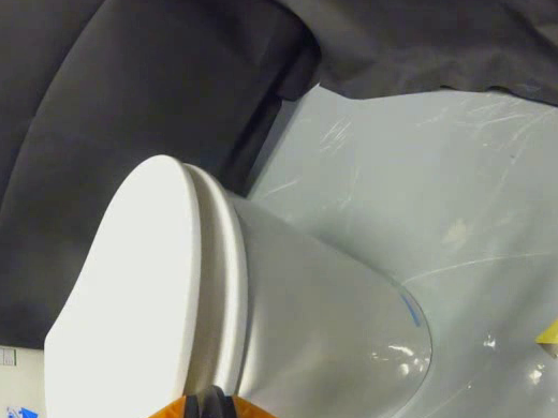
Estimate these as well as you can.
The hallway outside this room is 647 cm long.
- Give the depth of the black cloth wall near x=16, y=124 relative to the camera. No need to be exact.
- 58 cm
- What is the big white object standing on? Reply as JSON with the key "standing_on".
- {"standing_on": "shiny grey floor"}
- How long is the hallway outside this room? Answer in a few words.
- 647 cm
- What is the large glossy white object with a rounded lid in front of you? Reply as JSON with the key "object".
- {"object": "toilet"}
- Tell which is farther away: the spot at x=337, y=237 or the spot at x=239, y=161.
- the spot at x=239, y=161
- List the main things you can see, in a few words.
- toilet, black cloth, grey floor, orange gripper tips
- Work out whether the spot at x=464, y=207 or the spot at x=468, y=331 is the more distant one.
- the spot at x=464, y=207
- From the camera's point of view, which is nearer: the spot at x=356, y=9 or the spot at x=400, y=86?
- the spot at x=356, y=9
